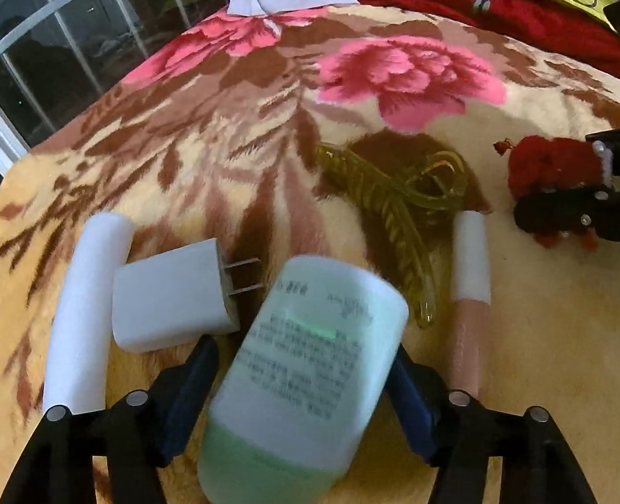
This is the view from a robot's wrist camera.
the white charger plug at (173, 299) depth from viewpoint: 10.8 cm
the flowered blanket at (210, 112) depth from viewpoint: 23.1 cm
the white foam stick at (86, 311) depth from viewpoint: 9.9 cm
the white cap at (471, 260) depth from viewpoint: 11.0 cm
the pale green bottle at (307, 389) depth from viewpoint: 7.2 cm
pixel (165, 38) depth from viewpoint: 42.0 cm
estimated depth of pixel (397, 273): 12.7 cm
